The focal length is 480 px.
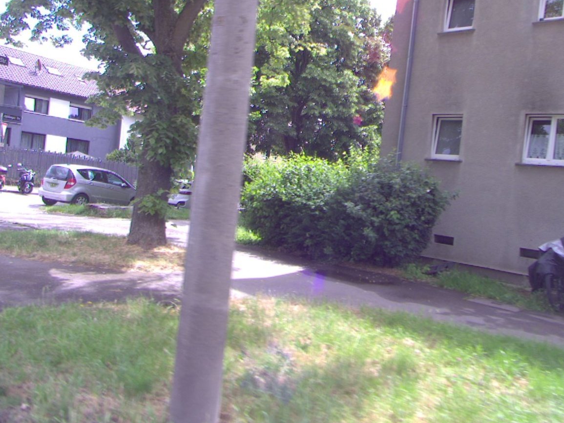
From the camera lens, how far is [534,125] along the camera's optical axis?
9.59 metres

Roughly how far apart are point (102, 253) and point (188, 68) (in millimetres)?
3420

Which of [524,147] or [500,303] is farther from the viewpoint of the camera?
[524,147]

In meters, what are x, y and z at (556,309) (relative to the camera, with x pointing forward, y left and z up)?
(6.93, -4.15, -1.43)

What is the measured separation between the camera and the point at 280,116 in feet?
81.2

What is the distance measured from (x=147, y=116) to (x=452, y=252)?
22.0 feet

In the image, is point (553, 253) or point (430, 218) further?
point (430, 218)

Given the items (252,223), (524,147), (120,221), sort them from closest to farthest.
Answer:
(524,147) → (252,223) → (120,221)

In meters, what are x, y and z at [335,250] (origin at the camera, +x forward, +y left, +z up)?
(9.42, -1.07, -0.74)

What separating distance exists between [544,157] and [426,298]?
4.35 meters

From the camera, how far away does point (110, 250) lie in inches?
305

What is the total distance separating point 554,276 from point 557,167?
8.29 ft

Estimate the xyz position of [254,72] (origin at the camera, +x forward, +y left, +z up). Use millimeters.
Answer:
(2724, 152, 757)

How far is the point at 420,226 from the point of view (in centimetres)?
885

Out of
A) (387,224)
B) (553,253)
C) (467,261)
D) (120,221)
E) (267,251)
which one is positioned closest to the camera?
(553,253)

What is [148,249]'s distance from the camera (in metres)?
7.89

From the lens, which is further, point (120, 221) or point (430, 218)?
point (120, 221)

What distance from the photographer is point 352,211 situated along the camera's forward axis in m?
8.47

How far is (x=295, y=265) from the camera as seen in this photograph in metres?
9.10

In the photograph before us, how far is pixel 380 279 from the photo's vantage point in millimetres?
8414

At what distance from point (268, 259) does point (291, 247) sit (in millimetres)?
1284

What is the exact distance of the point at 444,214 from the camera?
10.3 meters

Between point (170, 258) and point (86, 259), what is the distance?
120 cm
